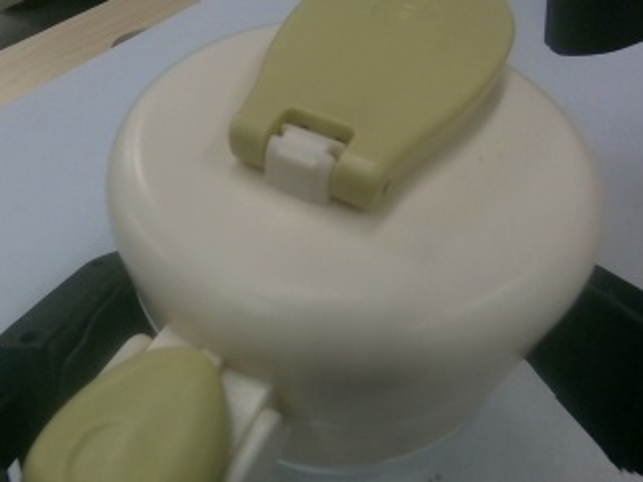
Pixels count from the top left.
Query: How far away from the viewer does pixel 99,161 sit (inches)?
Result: 8.9
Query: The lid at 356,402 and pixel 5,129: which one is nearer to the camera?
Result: lid at 356,402
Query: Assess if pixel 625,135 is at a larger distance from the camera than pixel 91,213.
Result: yes
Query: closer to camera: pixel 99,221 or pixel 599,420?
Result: pixel 599,420
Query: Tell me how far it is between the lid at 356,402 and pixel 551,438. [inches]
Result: 5.5
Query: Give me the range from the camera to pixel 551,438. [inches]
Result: 6.1
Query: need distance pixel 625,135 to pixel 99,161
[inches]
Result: 11.7
